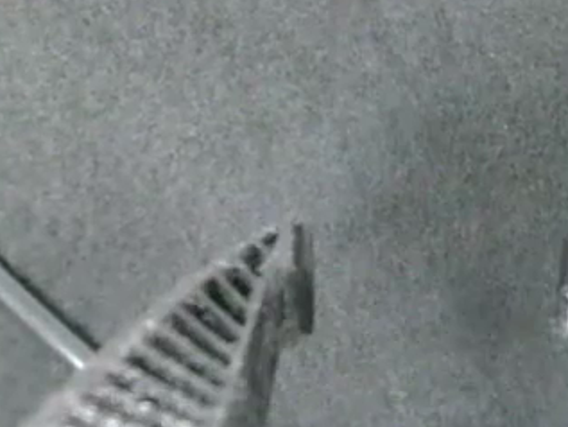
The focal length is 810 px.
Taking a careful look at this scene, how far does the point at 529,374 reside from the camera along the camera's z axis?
151 mm

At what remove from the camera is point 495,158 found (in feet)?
0.51

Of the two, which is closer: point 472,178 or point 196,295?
point 196,295

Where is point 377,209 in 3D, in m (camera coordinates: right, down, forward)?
(0.018, -0.001, 0.158)

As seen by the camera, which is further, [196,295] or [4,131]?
[4,131]

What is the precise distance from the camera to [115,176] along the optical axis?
0.17m

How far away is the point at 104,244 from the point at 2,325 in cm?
2.5

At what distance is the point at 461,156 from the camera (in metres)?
0.16

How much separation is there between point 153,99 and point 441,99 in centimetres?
5.9

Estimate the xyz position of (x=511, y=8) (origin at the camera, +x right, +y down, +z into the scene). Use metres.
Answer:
(0.045, -0.041, 0.156)

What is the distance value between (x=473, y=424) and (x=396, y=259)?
0.03m

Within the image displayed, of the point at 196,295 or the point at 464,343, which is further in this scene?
the point at 464,343

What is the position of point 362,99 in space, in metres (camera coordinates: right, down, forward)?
(0.016, -0.023, 0.160)

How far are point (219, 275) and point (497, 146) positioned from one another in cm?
6.9

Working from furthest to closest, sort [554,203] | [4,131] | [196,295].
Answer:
[4,131], [554,203], [196,295]

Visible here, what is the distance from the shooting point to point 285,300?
0.386 ft

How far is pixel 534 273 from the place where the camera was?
0.15 m

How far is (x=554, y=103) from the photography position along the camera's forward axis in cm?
15.3

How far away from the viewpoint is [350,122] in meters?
0.16

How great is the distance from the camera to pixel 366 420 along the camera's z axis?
0.16 m

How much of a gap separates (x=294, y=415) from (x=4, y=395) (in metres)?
0.06

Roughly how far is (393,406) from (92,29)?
97 millimetres

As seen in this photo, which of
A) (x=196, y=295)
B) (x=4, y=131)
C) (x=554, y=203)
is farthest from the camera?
(x=4, y=131)
